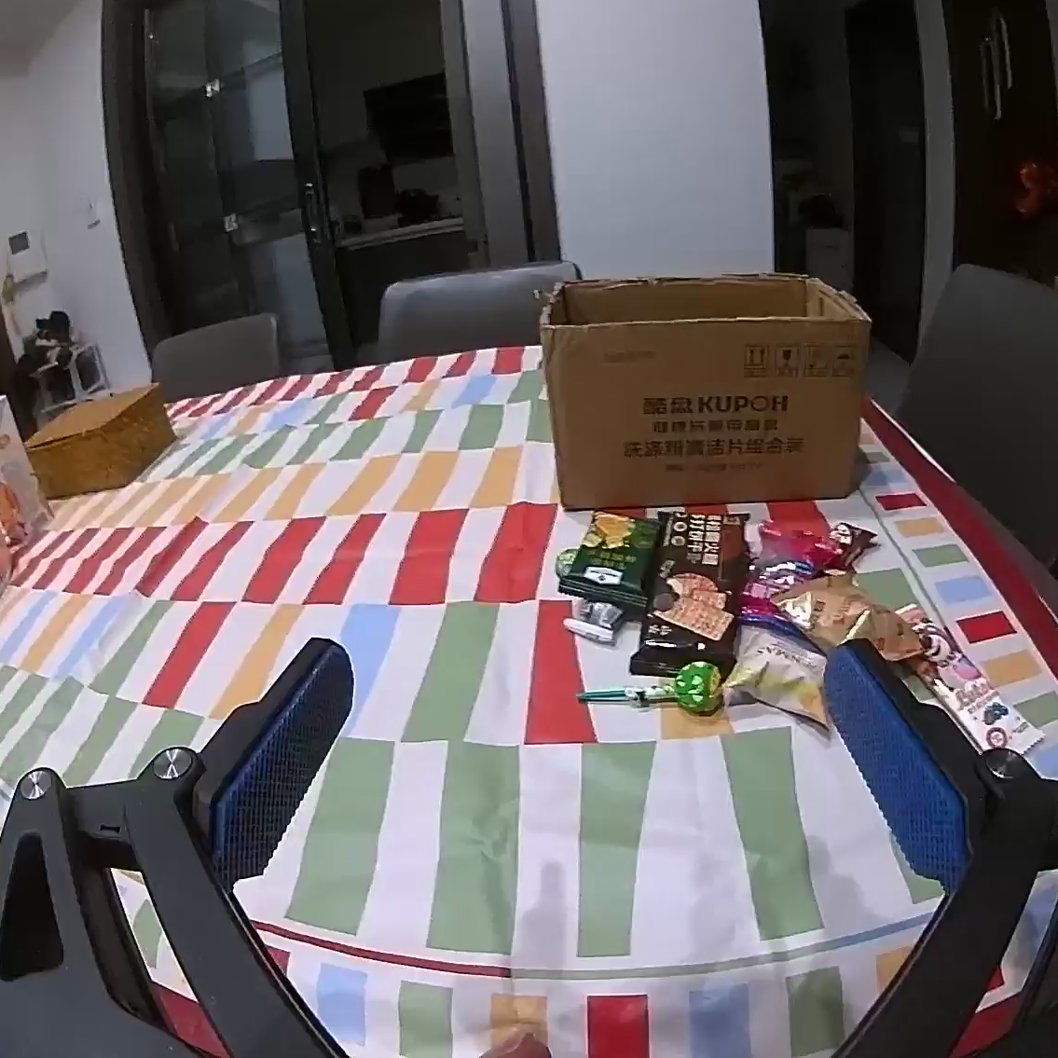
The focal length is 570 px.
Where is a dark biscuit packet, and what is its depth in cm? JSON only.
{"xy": [700, 546], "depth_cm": 34.9}
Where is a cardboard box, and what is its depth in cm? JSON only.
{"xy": [726, 387], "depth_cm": 38.1}
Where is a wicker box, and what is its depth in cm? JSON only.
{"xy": [105, 441], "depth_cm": 55.5}
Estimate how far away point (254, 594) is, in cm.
38.4
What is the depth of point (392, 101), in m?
2.929
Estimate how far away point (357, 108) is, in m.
2.928
